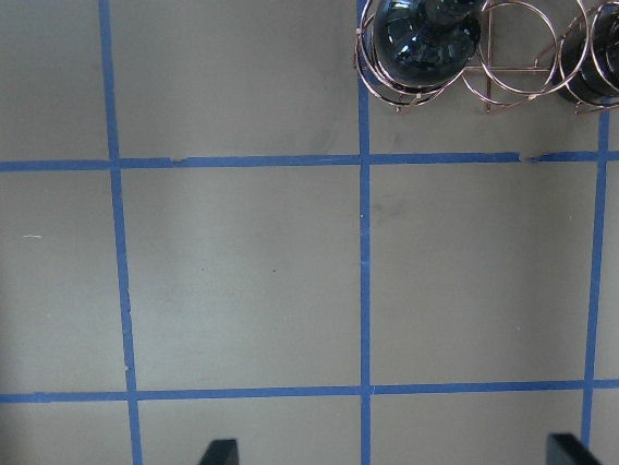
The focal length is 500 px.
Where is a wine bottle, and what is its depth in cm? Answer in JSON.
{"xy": [425, 38], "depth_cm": 30.8}
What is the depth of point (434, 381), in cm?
53.6
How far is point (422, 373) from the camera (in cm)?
53.4
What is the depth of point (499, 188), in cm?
50.5
